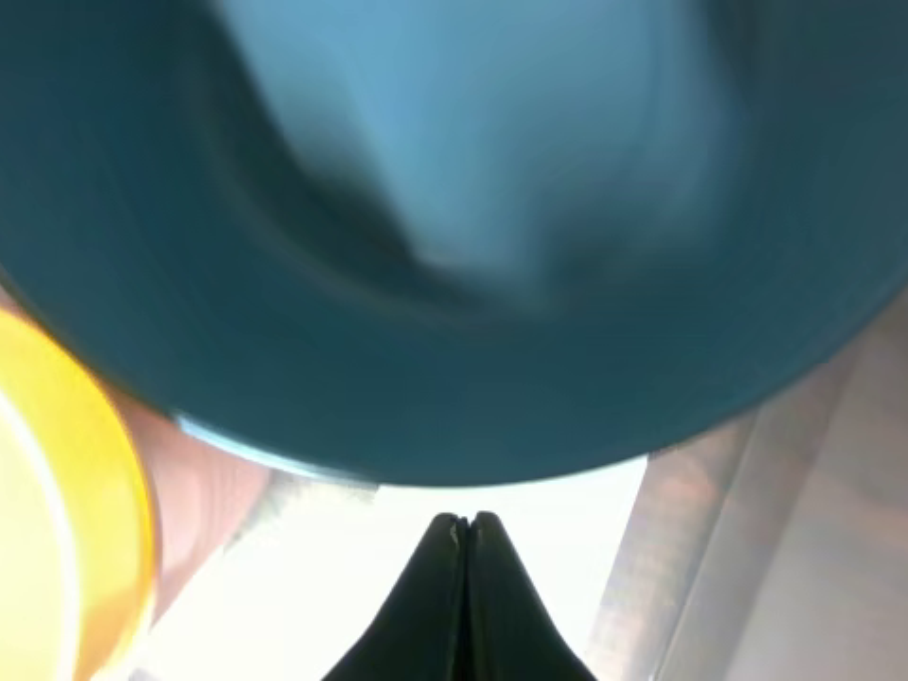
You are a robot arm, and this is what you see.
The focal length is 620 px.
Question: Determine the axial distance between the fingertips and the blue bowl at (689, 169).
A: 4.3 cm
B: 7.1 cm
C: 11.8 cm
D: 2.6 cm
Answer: B

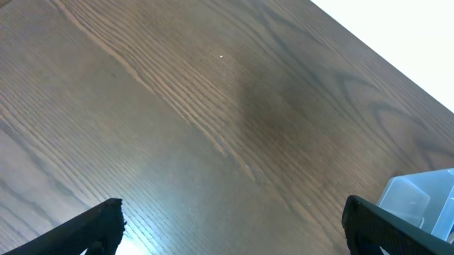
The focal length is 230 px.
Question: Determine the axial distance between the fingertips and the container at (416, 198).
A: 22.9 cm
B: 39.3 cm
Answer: A

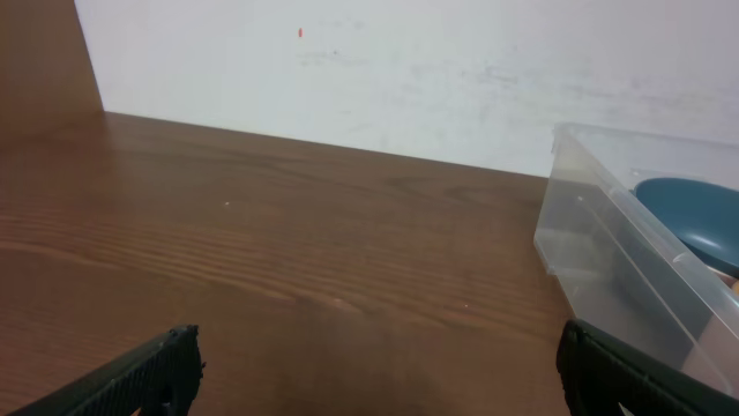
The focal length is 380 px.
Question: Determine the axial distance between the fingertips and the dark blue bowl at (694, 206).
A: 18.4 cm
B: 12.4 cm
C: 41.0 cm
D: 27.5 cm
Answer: D

